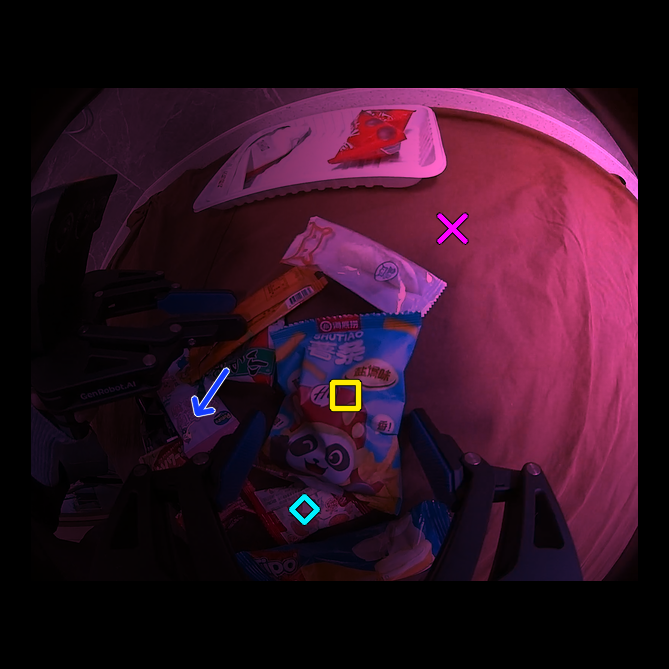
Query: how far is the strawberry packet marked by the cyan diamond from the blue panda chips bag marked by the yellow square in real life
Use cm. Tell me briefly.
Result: About 7.8 cm apart.
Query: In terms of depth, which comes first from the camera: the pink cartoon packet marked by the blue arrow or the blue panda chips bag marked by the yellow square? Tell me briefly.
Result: The blue panda chips bag, I think.
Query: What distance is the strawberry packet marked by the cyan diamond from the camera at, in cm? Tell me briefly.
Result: Estimated at 11.3 cm.
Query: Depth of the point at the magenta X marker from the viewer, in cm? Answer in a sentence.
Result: That's 13.2 cm.
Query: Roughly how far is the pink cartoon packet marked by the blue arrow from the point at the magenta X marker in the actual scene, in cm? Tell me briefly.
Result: Around 22.9 cm.
